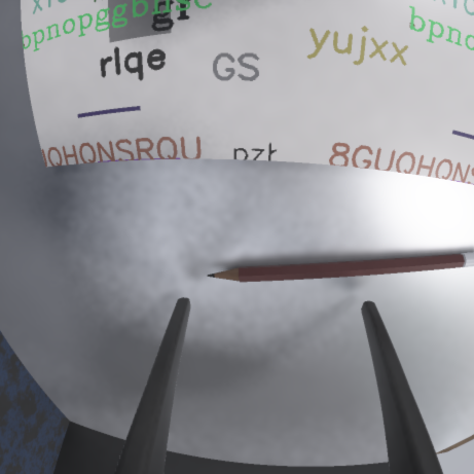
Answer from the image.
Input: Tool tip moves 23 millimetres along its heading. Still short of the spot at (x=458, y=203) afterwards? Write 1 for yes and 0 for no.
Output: 0
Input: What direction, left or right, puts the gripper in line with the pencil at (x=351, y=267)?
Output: right
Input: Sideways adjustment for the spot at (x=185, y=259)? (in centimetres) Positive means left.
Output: 4.6
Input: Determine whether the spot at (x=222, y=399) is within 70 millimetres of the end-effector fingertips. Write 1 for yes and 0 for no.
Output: 0
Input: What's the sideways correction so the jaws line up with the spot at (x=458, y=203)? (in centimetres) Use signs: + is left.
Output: -8.3
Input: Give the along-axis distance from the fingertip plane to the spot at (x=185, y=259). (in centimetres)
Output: 1.2
